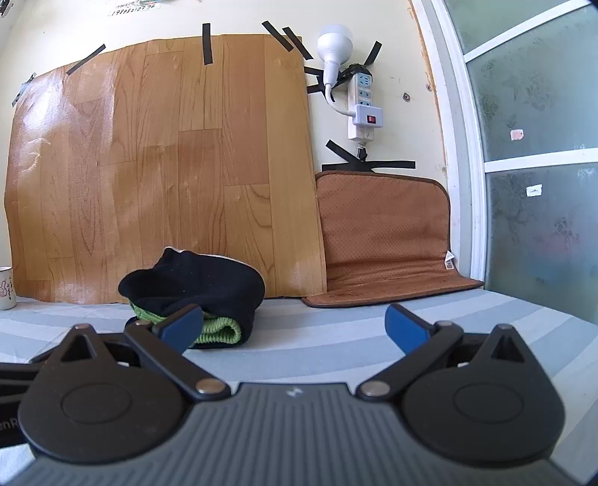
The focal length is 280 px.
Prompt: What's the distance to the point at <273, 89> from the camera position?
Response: The point at <273, 89> sits about 53.5 centimeters away.

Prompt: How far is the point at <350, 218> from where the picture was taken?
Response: The point at <350, 218> sits about 57.3 centimeters away.

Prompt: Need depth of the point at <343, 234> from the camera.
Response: The depth is 57.1 centimeters.

